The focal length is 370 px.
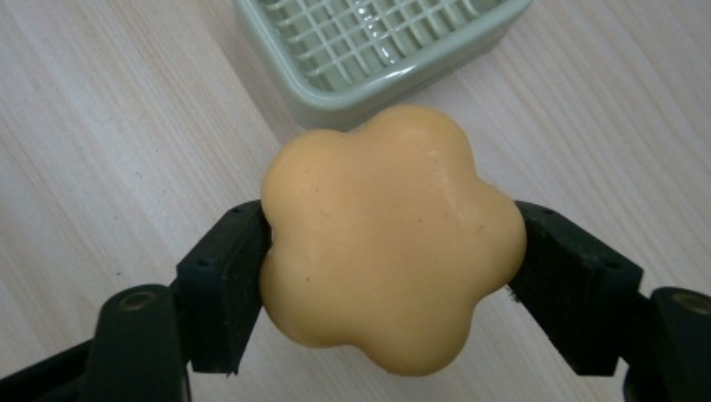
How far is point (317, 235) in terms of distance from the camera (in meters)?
0.076

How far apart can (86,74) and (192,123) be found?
53 millimetres

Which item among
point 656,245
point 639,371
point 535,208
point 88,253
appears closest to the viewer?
point 639,371

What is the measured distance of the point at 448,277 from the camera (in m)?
0.073

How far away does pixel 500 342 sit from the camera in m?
0.176

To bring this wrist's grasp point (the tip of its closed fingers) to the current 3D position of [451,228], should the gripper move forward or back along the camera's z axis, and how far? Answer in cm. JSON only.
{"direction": "back", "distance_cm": 3.8}

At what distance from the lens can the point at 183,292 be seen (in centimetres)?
6.6

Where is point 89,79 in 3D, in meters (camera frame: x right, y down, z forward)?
(-0.123, -0.056, 0.167)

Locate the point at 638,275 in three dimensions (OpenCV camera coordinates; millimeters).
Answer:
(51, 14, 65)

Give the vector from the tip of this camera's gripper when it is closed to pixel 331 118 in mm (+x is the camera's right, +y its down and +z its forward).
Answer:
(-19, -41, 42)

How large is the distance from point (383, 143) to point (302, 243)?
0.027 meters

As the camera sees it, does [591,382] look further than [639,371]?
Yes

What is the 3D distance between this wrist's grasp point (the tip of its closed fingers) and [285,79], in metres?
0.075

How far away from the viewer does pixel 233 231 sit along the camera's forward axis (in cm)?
7.8

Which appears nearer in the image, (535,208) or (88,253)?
(535,208)

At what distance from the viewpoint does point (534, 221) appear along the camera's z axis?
0.084 meters

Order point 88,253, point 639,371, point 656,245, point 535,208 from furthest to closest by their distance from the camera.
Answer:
point 656,245
point 88,253
point 535,208
point 639,371

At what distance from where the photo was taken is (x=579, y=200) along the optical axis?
18.6 cm

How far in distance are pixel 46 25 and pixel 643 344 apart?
0.799 ft

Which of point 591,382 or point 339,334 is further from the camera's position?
point 591,382

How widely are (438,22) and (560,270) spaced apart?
0.138 meters

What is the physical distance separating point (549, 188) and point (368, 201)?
145 millimetres

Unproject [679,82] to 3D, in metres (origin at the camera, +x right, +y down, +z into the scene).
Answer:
(0.177, -0.064, 0.197)

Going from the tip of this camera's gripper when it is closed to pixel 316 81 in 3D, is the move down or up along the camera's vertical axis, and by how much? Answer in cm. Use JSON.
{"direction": "up", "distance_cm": 6.0}

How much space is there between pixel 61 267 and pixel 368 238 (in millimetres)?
159

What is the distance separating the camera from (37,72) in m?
0.165

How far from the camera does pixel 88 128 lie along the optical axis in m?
0.166
